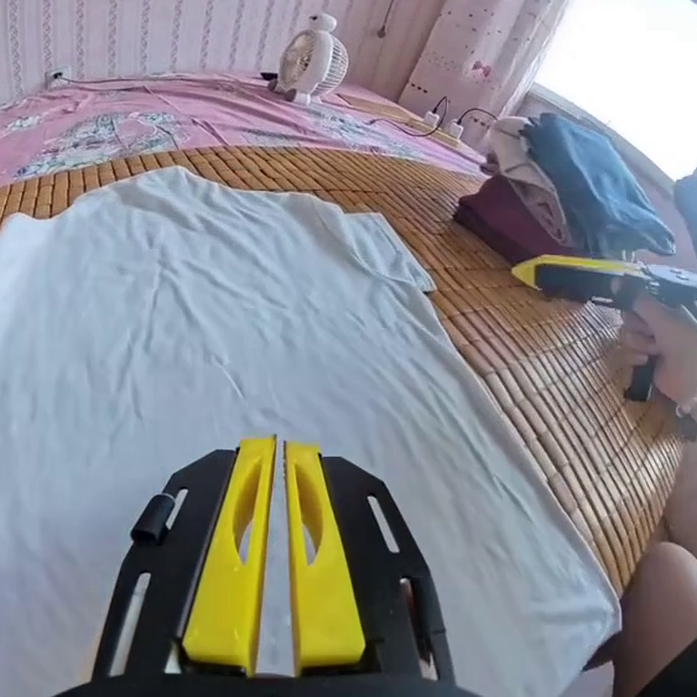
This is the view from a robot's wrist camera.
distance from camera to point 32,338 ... 245 mm.
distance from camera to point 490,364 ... 427 mm.
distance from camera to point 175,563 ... 60 mm.
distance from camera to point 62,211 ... 393 mm.
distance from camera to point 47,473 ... 180 mm.
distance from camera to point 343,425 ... 294 mm.
